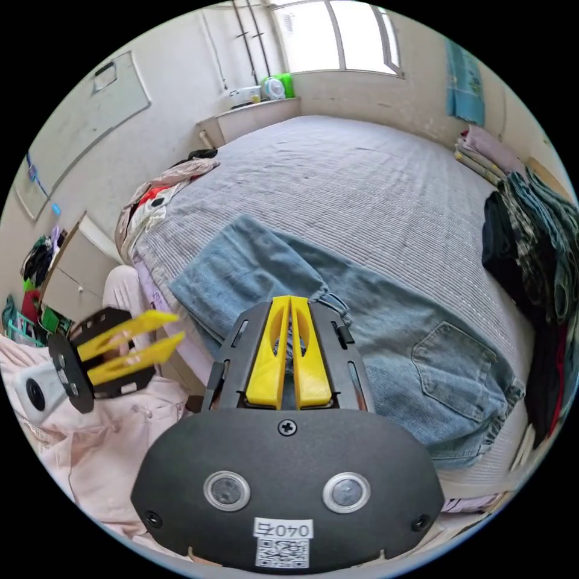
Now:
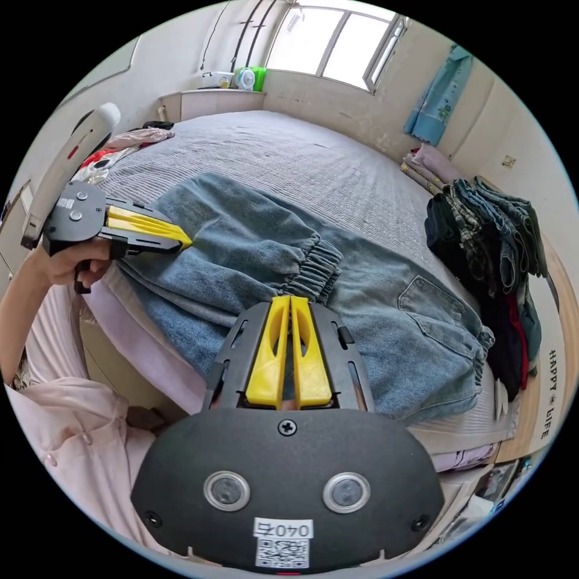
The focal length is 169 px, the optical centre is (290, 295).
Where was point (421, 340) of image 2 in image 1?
[417, 399]
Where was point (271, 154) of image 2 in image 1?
[310, 174]
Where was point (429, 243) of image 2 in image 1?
[484, 259]
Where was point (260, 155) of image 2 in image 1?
[299, 179]
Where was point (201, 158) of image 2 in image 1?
[245, 193]
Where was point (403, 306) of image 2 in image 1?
[417, 357]
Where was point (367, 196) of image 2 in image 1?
[412, 208]
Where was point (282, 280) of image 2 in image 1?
hidden
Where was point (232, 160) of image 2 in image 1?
[272, 192]
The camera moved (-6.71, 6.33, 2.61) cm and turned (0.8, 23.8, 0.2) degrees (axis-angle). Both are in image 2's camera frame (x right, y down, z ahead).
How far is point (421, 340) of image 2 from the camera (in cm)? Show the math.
Match in image 1: (417, 399)
Lens distortion: too large to triangulate
Estimated depth ≈ 14.5 cm
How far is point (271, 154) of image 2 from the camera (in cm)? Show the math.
Match in image 1: (310, 174)
Lens distortion: too large to triangulate
Estimated depth ≈ 40.6 cm
